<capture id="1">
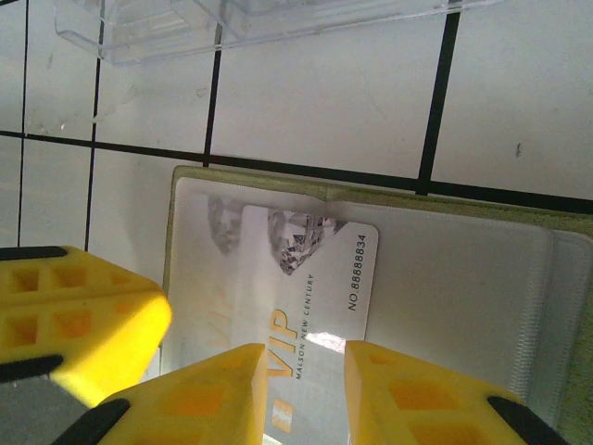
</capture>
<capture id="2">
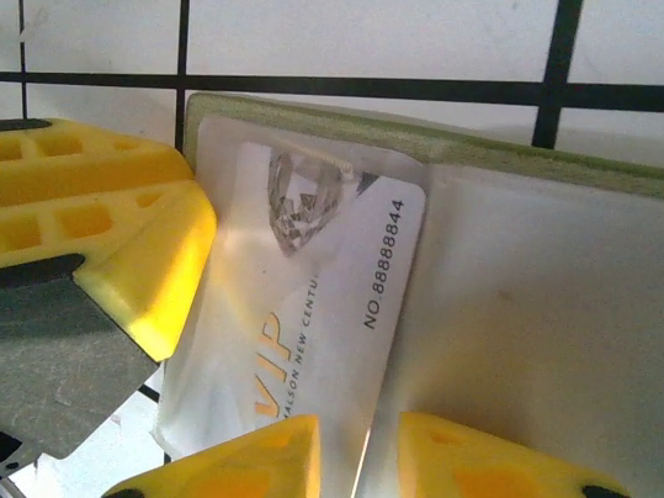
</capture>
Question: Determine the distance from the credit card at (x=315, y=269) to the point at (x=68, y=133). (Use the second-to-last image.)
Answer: 20.5 cm

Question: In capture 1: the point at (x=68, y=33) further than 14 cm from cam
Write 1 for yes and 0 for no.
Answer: 1

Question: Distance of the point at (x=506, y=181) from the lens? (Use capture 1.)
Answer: 10.5 cm

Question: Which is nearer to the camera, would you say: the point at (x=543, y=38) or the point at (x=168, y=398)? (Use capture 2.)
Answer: The point at (x=543, y=38)

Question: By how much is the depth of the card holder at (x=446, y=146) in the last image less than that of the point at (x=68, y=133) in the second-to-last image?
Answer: 14.8 cm

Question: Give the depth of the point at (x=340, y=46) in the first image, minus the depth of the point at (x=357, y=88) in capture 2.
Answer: 2.9 cm

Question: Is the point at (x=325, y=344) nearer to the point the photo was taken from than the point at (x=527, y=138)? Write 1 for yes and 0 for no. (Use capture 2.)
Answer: 0

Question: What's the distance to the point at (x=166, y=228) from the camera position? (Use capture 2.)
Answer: 10.5 cm

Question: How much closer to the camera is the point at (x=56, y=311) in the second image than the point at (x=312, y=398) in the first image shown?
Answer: 4.2 cm

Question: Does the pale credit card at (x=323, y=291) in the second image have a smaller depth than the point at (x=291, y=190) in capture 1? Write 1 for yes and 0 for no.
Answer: 1

